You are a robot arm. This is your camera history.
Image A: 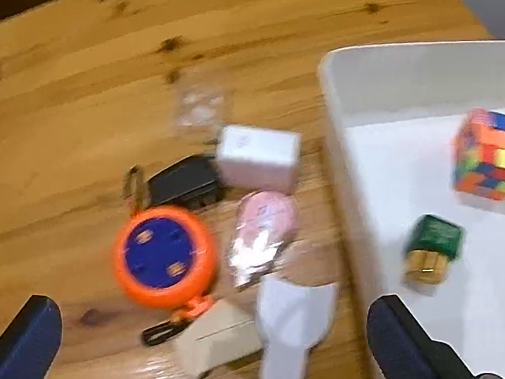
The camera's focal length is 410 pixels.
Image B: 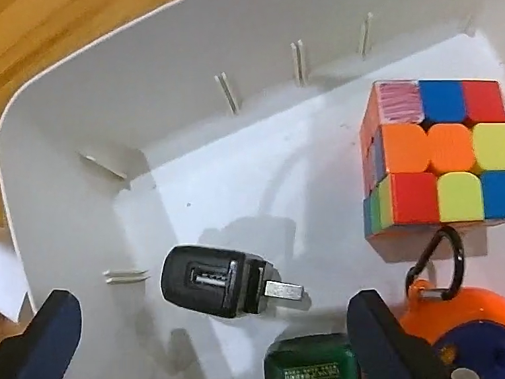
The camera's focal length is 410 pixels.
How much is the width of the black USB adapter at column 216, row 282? 2.3 centimeters.
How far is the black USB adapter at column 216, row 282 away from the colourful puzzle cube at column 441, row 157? 9.1 centimeters.
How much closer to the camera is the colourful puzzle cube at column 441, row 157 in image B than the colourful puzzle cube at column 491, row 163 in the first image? 13.3 centimeters.
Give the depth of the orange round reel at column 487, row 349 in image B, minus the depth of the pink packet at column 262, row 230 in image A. -17.9 centimeters.
